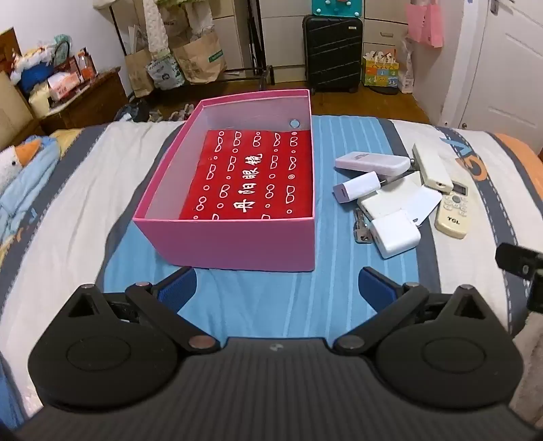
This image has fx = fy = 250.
In the comparison between pixel x=360, y=413 and pixel x=204, y=20, the closer to the camera is pixel x=360, y=413.
The scene depth at pixel x=111, y=126 is 658 mm.
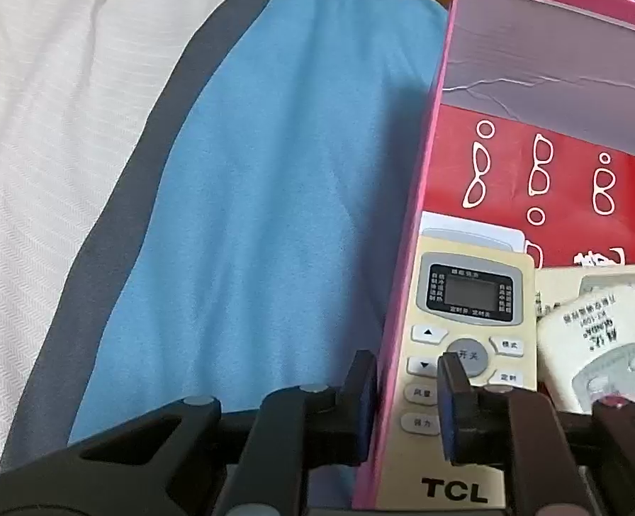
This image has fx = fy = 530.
The scene depth at pixel x=390, y=211 is 261 mm.
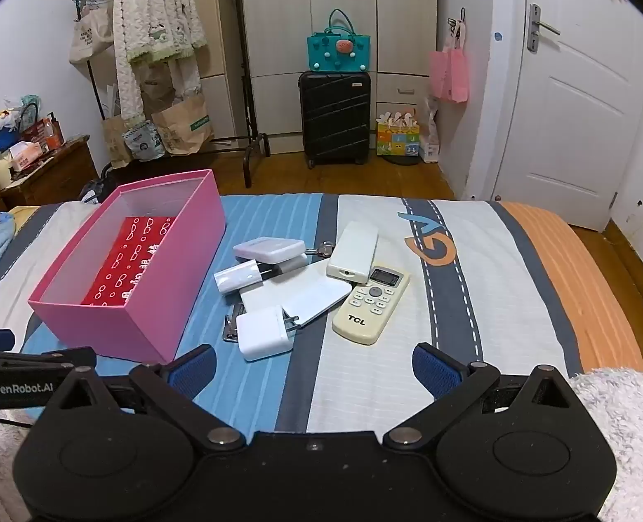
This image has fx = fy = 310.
The scene depth at pixel x=141, y=176 is 1675 mm.
